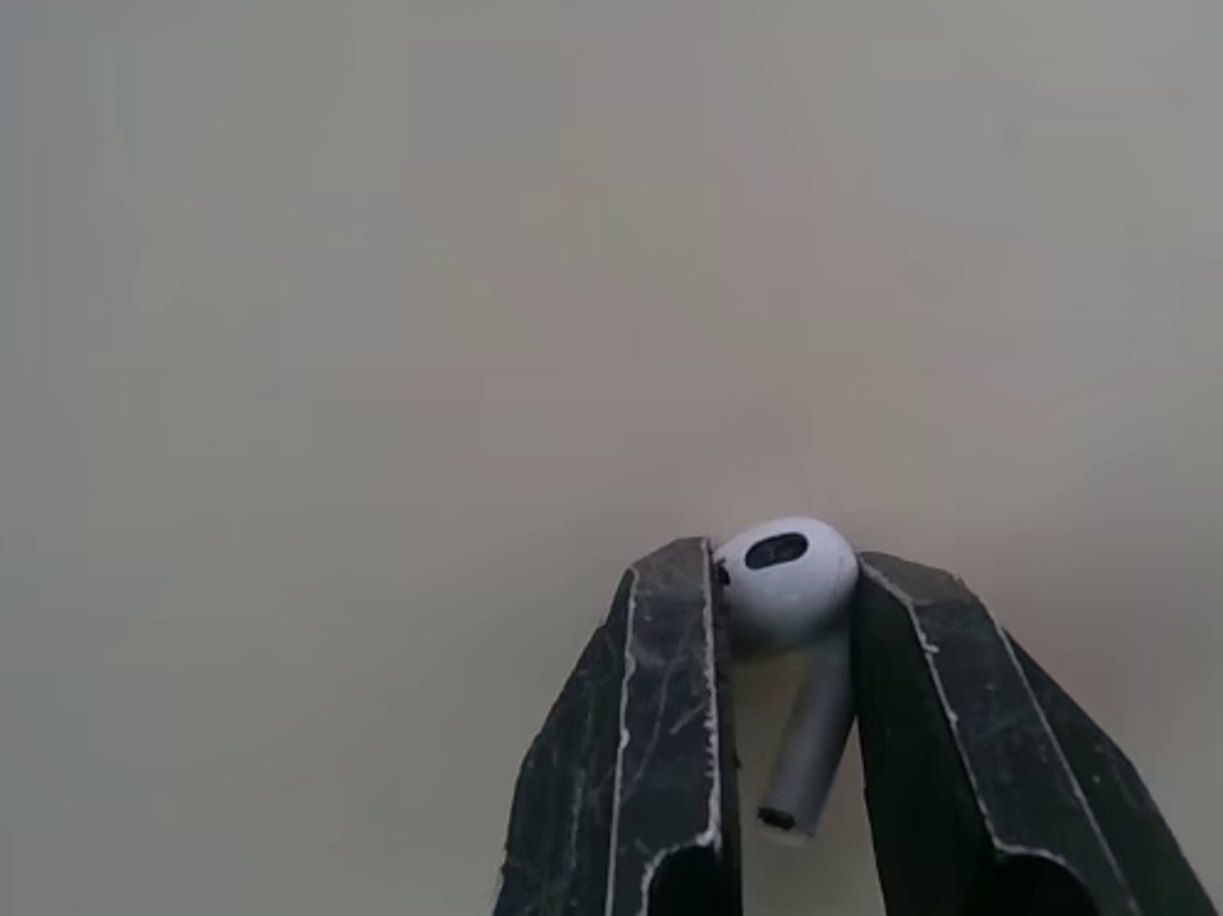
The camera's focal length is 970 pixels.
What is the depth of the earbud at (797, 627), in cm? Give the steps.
True size ~ 2.7 cm
Endpoints: (780, 521), (826, 801)
Apparent size = sqrt((826 - 780)**2 + (801 - 521)**2) = 284 px
Distance from the camera = focal length * true size / apparent size = 970 * 2.7 / 284 = 9.2 cm
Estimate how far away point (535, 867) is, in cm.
5.9
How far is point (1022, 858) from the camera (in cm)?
5.9
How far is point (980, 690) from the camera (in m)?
0.07
